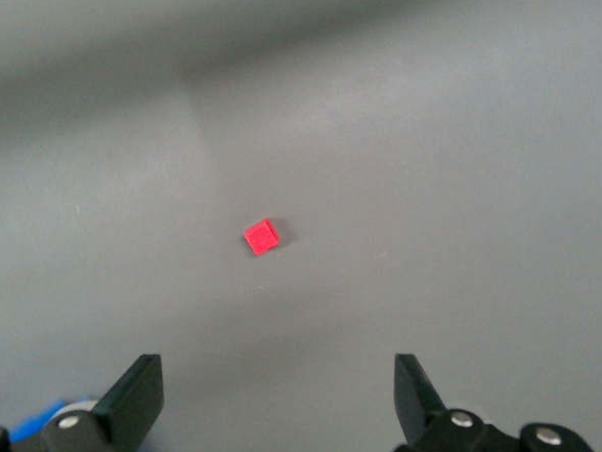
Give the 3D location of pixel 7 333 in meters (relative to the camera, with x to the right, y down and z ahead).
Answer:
(-0.466, 0.171, 0.616)

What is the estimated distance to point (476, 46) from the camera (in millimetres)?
540

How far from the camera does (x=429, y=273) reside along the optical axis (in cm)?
59.2

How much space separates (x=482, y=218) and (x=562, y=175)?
126 millimetres

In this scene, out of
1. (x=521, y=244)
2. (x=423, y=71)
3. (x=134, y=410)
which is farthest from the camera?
(x=521, y=244)

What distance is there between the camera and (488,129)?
55.7 centimetres

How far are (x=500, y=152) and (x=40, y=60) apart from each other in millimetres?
660

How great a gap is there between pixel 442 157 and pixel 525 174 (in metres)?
0.12

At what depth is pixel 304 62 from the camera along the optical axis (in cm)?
54.5

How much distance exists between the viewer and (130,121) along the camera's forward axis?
56.0 cm

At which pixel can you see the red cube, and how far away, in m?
[261, 237], 0.552 m

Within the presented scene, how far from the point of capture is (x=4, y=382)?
630mm

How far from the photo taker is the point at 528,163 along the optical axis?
56.4 centimetres

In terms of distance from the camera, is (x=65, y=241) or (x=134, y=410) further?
(x=65, y=241)

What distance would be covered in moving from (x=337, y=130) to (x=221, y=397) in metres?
0.45

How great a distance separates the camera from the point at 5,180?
57.7 cm

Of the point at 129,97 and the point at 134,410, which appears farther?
the point at 129,97

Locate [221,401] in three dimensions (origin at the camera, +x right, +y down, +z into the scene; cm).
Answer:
(-12.8, 28.2, 63.0)
